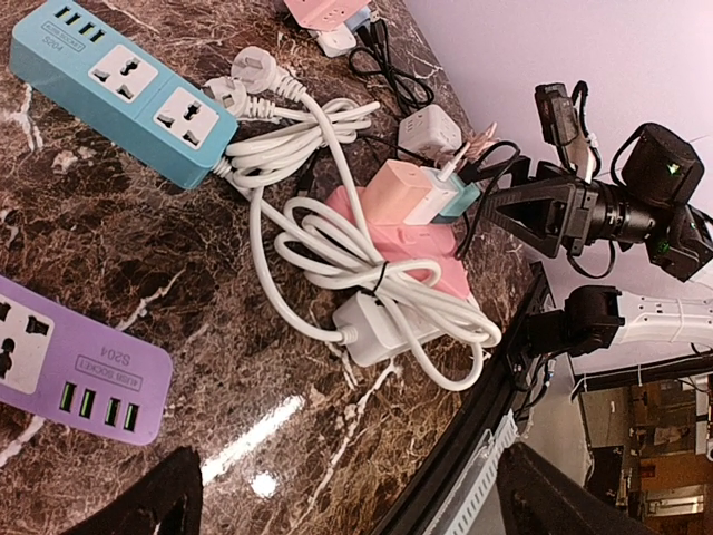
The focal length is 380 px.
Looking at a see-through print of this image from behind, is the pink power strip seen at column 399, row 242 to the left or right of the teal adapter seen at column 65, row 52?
Left
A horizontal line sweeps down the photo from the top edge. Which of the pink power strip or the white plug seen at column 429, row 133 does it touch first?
The white plug
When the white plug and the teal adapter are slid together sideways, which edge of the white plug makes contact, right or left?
Left
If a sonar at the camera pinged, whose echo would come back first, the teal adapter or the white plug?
The teal adapter
